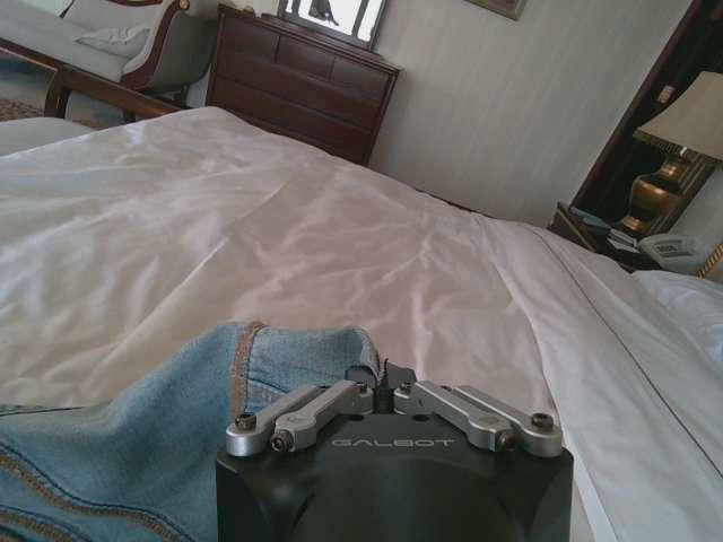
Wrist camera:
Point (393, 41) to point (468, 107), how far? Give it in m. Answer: ~0.7 m
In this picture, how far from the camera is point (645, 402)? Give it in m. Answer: ~0.7 m
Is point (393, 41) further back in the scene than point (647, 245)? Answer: yes
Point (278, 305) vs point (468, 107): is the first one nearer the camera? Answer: yes
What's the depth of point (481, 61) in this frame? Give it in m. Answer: ~3.0 m
